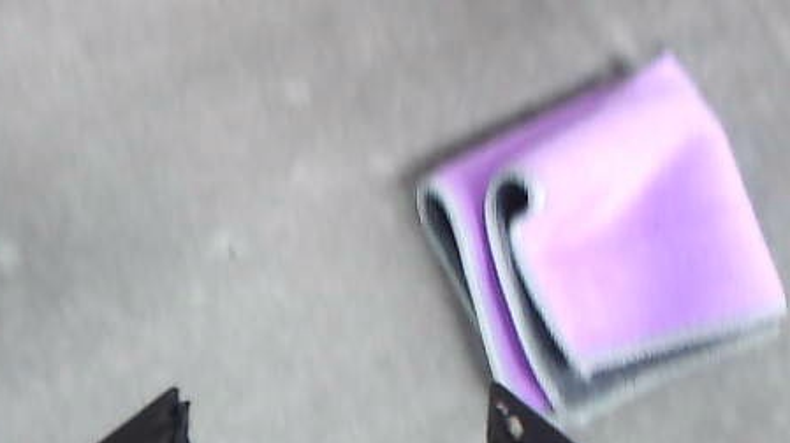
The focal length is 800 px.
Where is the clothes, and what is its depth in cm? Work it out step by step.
Position in the image: (614, 231)
Opposite edges: (542, 112), (664, 373)
Size in the image = √((664 - 542)² + (373 - 112)²) = 288 px
Physical size ≈ 12.2 cm
Distance = focal length × physical size / size in the image = 800 × 12.2 / 288 = 33.9 cm
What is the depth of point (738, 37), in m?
0.386
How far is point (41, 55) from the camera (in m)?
0.312
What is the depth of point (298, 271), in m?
0.319
